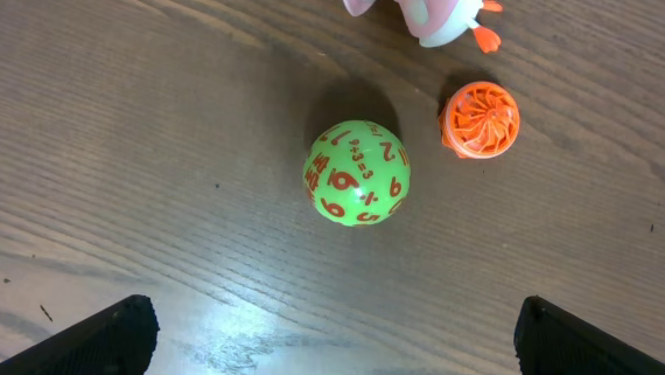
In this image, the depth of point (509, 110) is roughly 25.6 centimeters.
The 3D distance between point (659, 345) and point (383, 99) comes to 28.1 centimeters.
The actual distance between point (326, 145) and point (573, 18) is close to 22.5 centimeters.
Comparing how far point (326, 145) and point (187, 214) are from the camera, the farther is point (187, 214).
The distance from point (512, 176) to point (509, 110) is 5.4 centimeters.
